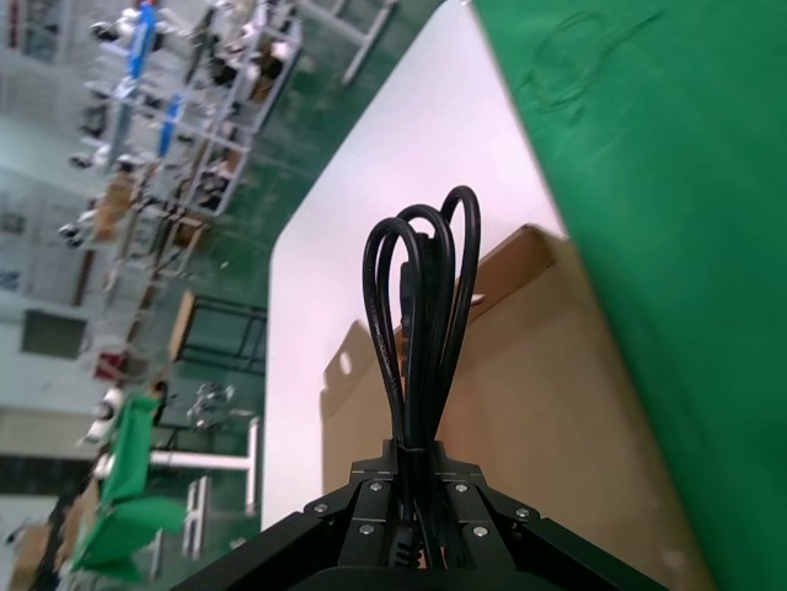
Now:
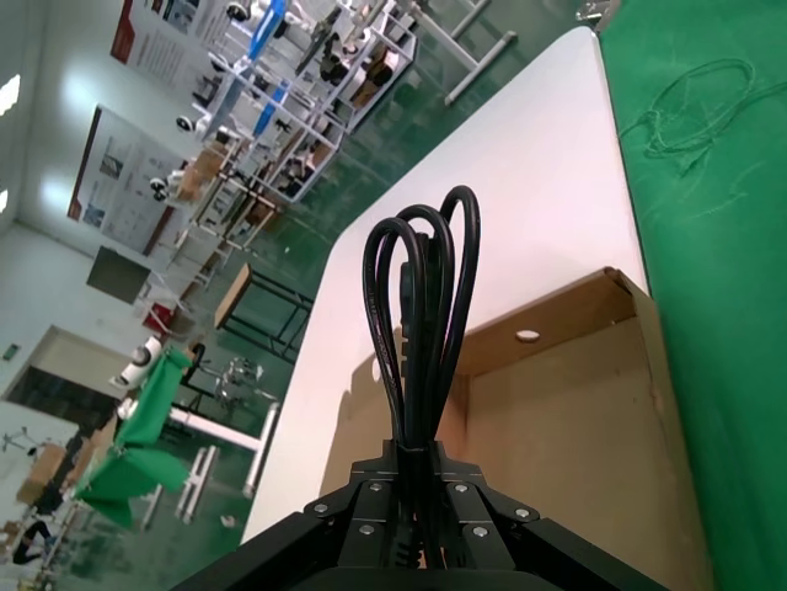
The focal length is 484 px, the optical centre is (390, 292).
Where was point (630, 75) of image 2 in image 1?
[507, 37]
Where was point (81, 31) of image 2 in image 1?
out of view
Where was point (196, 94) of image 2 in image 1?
[83, 127]
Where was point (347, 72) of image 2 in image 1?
[237, 71]
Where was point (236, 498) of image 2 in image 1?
[240, 520]
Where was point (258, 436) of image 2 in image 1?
[246, 454]
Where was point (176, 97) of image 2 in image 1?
[63, 135]
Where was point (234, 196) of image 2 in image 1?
[155, 223]
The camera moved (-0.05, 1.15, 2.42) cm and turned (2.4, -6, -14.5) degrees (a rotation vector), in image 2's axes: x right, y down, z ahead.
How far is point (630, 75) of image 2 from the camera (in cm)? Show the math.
Match in image 1: (507, 37)
Lens distortion: small
Corrected for the turn = (507, 37) rotated by (-2.4, 6, 14.5) degrees = (618, 97)
Parallax in y = 97 - 75 = 22 px
Pixels from centre = 97 - 292 = -195 px
Depth = (focal length * move down - pixels from centre * move ahead) / parallax = (484 * 1.15 - (-195) * 2.42) / 22 = (556.6 - (-471.9)) / 22 = 1028.5 / 22 = 46.8 cm
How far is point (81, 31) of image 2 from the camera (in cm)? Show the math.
Match in image 1: out of view, so can't triangulate
Depth ~ 401.9 cm
